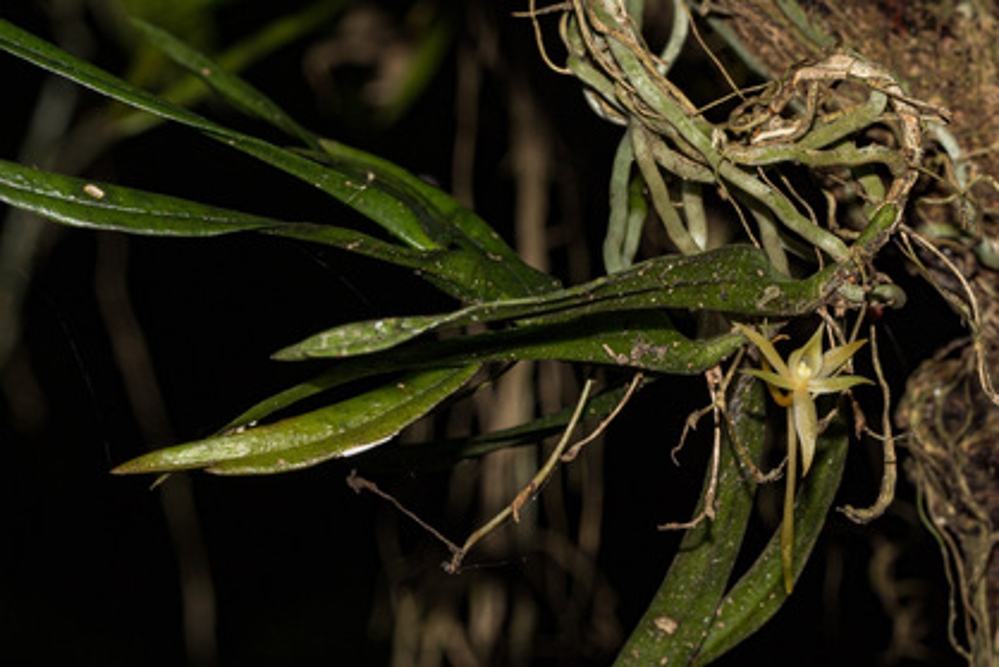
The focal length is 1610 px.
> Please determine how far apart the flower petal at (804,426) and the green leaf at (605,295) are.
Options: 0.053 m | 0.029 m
0.053 m
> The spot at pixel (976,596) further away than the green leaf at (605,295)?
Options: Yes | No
Yes
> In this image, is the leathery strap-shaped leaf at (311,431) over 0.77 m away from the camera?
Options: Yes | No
No
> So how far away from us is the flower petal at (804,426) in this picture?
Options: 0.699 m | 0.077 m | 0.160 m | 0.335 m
0.335 m
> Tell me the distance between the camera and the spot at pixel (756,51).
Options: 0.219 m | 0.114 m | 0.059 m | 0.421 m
0.421 m
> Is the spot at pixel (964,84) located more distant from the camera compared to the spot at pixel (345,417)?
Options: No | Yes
Yes
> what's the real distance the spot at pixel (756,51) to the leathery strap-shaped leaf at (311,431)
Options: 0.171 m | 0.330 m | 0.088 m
0.171 m
